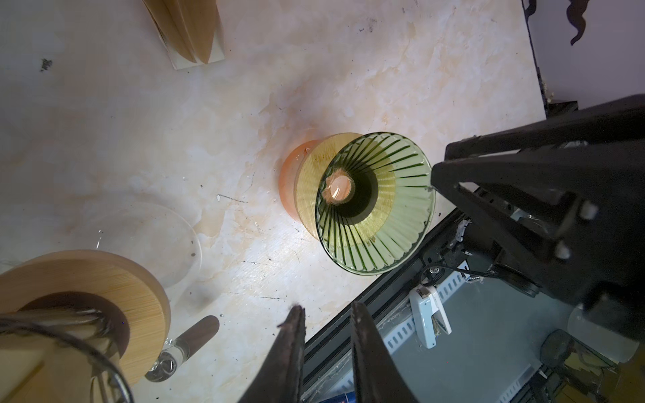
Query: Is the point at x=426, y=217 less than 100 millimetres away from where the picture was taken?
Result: No
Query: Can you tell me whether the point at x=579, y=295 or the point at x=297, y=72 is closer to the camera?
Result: The point at x=579, y=295, I think.
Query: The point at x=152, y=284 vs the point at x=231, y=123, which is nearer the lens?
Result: Looks like the point at x=152, y=284.
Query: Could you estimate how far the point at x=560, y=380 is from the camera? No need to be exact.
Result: I'd say 556 millimetres.
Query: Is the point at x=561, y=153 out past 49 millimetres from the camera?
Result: Yes
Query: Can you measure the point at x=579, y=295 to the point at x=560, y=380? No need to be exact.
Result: ~769 millimetres
